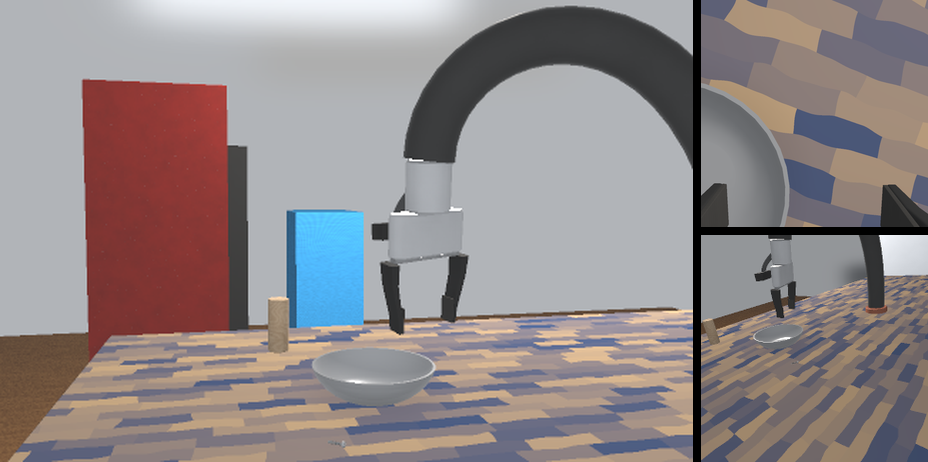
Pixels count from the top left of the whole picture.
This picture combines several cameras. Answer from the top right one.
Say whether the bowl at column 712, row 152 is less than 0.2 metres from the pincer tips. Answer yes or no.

yes

